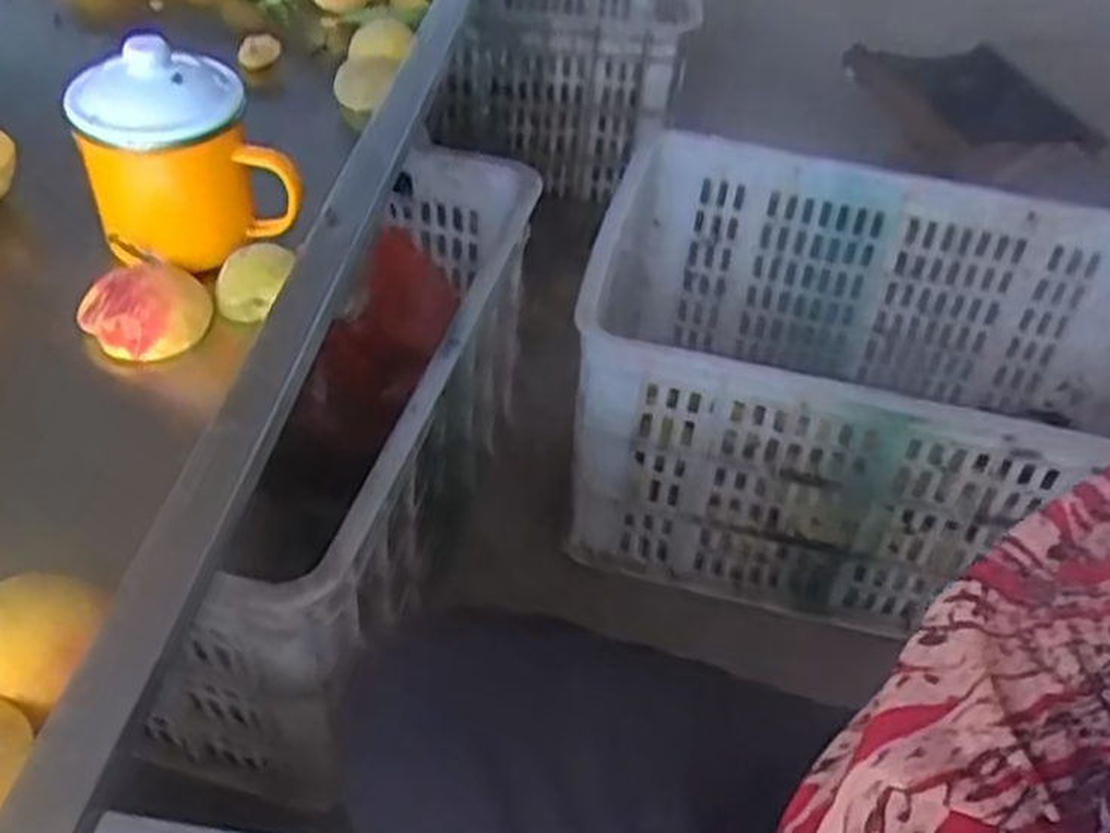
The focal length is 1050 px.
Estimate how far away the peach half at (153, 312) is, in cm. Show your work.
Opposite edges: (77, 311), (214, 311)
True span ≈ 7.5 cm
Apparent span = 214 − 77 = 137 px
Depth = focal length × true span ÷ apparent span = 1050 × 7.5 ÷ 137 = 57.5 cm
